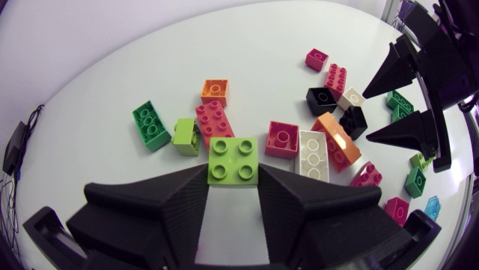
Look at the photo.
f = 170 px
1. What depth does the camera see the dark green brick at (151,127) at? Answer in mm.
190 millimetres, roughly.
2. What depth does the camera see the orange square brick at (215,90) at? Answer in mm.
221 millimetres, roughly.
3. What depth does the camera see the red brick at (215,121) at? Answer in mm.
188 millimetres, roughly.
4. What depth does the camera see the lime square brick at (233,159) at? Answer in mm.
106 millimetres, roughly.
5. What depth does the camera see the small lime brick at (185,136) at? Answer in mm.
167 millimetres, roughly.
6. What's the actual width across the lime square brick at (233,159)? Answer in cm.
3.1 centimetres, roughly.
